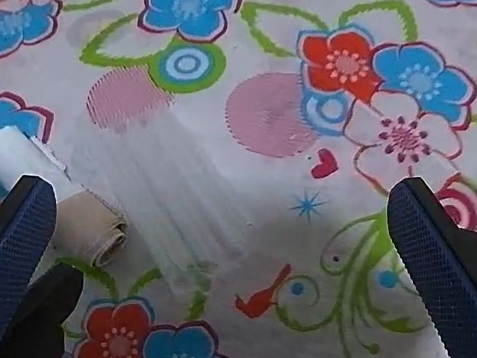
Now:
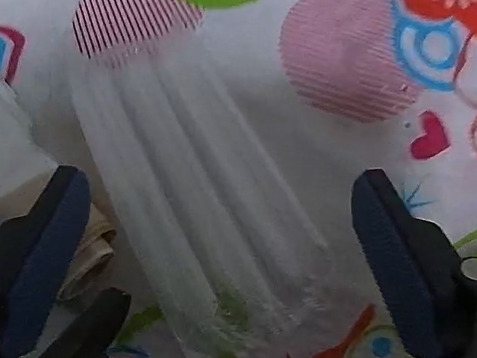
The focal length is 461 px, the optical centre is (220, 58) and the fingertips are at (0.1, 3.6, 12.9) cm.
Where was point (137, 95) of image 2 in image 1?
[136, 149]
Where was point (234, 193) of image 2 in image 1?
[199, 201]
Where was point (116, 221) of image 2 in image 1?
[127, 219]
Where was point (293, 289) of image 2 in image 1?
[236, 254]
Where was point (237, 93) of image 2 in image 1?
[199, 145]
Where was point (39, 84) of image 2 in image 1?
[68, 143]
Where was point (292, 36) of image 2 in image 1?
[233, 108]
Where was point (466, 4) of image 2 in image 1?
[356, 79]
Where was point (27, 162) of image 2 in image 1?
[66, 190]
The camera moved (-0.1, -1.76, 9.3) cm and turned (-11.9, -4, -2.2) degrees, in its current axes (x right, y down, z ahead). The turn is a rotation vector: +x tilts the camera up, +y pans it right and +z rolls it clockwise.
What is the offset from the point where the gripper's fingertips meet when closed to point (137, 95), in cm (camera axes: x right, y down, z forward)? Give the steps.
In image 1: (136, 149)
Lens distortion: small
Corrected for the turn = (136, 149) rotated by (11.9, 4, 2.2) degrees = (169, 49)
Shift in y = 49 - 95 = -46 px
Pixels from centre = 49 - 58 = -9 px
Depth = (focal length * move down - pixels from centre * move ahead) / shift = (461 * (-1.76) - (-9) * 9.3) / (-46) = (-811.36 - (-83.7)) / (-46) = -727.66 / (-46) = 15.8 cm
Right of the camera = (x - centre x) * depth / focal length = (137 - 220) * 15.8 / 461 = -2.8 cm
Down from the camera = (y - centre y) * depth / focal length = (95 - 58) * 15.8 / 461 = 1.3 cm
Offset = (right, down, depth) - fingertips = (-2.8, 1.3, 15.8) - (0.1, 3.6, 12.9) = (-2.9, -2.3, 2.9) cm
Between the fingers? no
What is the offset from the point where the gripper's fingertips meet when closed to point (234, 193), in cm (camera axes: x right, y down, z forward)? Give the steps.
In image 1: (199, 201)
Lens distortion: small
Corrected for the turn = (199, 201) rotated by (11.9, 4, 2.2) degrees = (228, 101)
Shift in y = 101 - 193 = -92 px
Pixels from centre = 101 - 58 = 43 px
Depth = (focal length * move down - pixels from centre * move ahead) / shift = (461 * (-1.76) - 43 * 9.3) / (-92) = (-811.36 - 399.9) / (-92) = -1211.26 / (-92) = 13.2 cm
Right of the camera = (x - centre x) * depth / focal length = (234 - 220) * 13.2 / 461 = 0.4 cm
Down from the camera = (y - centre y) * depth / focal length = (193 - 58) * 13.2 / 461 = 3.9 cm
Offset = (right, down, depth) - fingertips = (0.4, 3.9, 13.2) - (0.1, 3.6, 12.9) = (0.3, 0.3, 0.3) cm
Between the fingers? yes
